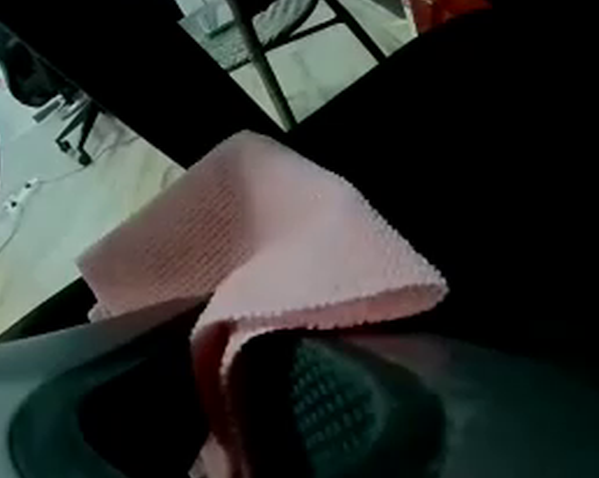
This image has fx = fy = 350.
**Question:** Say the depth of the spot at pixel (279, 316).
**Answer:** About 9.8 cm

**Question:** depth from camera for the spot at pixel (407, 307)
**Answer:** About 9.4 cm

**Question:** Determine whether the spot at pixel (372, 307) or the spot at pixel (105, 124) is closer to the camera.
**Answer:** The spot at pixel (372, 307)

